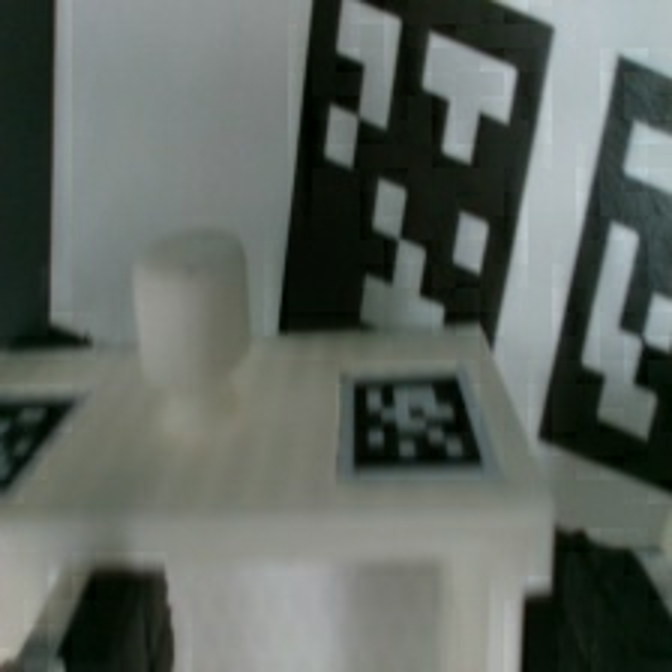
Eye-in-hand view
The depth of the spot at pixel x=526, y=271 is 10.4 centimetres.
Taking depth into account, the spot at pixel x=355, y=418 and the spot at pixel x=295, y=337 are 2.8 centimetres apart.
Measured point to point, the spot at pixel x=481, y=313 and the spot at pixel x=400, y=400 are 2.9 centimetres apart.
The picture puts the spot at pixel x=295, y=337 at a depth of 10.8 centimetres.
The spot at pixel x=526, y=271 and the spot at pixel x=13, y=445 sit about 10.2 centimetres from each other.
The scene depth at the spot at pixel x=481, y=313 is 10.6 centimetres.
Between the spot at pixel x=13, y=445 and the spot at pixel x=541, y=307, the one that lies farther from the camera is the spot at pixel x=541, y=307.
